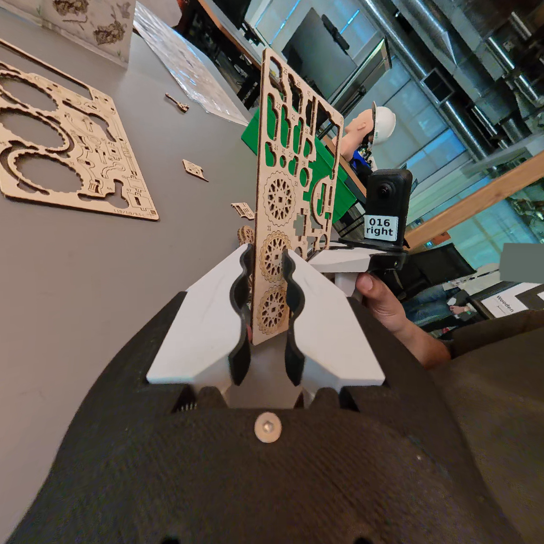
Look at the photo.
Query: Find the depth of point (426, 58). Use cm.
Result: 471.9 centimetres
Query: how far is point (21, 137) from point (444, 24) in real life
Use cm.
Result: 590.1 centimetres
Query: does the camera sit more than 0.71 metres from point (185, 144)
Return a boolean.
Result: False
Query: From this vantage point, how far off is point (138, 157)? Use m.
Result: 0.228 metres
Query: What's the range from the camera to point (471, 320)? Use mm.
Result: 1271 millimetres
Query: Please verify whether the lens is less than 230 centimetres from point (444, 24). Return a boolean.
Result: False
